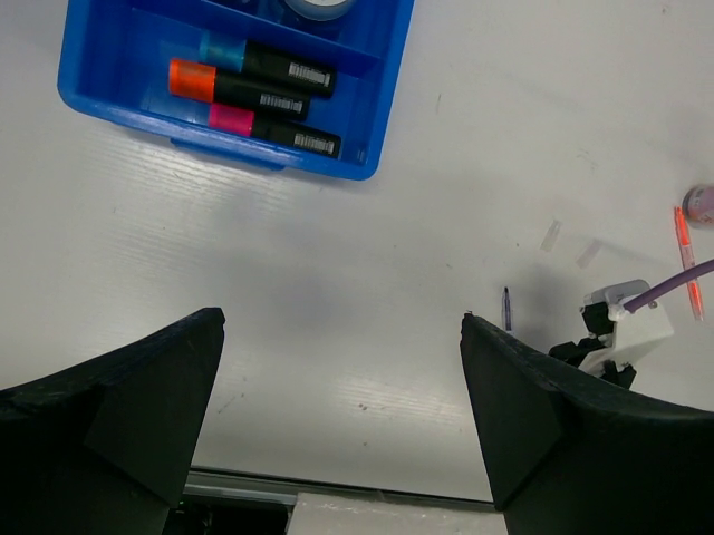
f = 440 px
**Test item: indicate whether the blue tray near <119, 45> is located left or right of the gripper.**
left

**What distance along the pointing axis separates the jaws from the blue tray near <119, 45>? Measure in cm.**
23.6 cm

